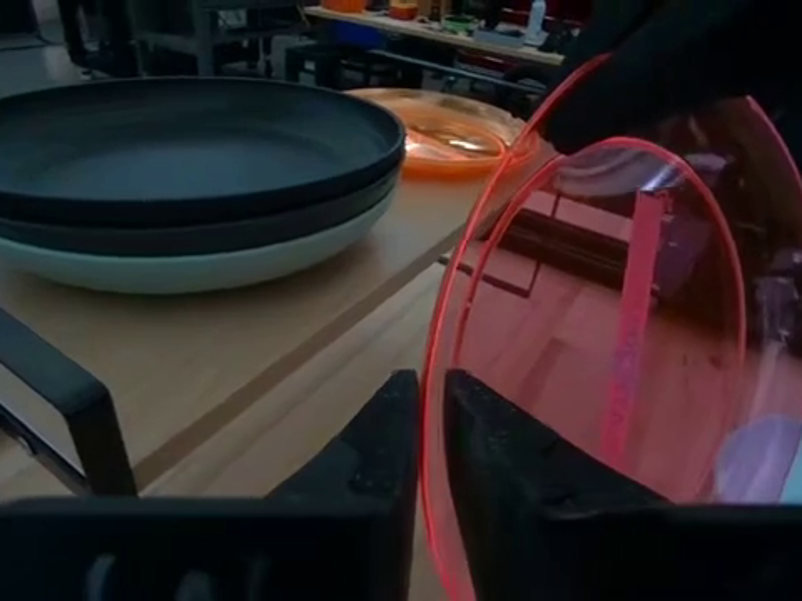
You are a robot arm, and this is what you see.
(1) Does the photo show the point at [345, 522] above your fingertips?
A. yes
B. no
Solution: B. no
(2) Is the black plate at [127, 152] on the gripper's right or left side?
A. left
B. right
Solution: A. left
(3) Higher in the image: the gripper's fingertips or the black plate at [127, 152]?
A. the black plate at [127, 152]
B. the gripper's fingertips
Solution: A. the black plate at [127, 152]
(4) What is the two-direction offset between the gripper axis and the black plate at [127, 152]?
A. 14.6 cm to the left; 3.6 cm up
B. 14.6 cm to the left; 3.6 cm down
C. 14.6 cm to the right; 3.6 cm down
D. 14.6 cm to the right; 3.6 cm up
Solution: A. 14.6 cm to the left; 3.6 cm up
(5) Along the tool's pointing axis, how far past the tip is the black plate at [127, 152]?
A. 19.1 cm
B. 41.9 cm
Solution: A. 19.1 cm
